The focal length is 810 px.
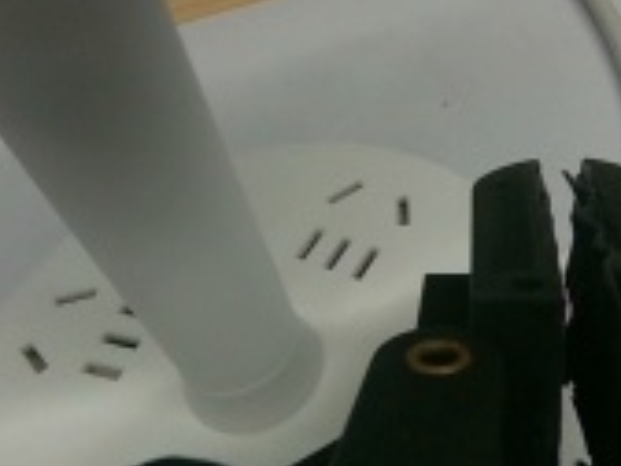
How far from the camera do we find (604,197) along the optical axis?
93 mm

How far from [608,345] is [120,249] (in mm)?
62

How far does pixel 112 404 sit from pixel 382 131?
10.6 cm

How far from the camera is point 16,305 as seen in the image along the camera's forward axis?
173 millimetres

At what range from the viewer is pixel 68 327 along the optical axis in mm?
166

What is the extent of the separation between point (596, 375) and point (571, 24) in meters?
0.175

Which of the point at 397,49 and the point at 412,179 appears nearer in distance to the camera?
the point at 412,179

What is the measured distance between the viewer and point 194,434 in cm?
14.4

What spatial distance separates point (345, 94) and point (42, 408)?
121 millimetres

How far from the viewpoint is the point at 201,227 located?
11.0cm

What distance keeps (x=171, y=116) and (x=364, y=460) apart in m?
0.052

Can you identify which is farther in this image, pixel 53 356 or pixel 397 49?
pixel 397 49

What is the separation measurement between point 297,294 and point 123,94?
7.1cm

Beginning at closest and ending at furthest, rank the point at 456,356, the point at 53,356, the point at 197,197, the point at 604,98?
the point at 456,356 → the point at 197,197 → the point at 53,356 → the point at 604,98

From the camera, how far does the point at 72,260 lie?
0.177 m

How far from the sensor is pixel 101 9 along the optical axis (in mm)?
86

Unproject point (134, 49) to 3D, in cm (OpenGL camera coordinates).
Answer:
(-1.8, 2.0, -9.1)

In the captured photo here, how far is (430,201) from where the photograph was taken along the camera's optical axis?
16.3 centimetres

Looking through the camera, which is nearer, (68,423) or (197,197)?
(197,197)

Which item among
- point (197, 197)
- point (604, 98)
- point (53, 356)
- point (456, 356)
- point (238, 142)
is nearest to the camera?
point (456, 356)

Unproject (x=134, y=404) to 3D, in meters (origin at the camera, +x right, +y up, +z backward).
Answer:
(-0.029, -0.030, -0.150)

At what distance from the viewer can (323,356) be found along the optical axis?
0.480ft

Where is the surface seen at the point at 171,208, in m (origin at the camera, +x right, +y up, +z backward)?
(-0.016, 0.003, -0.106)
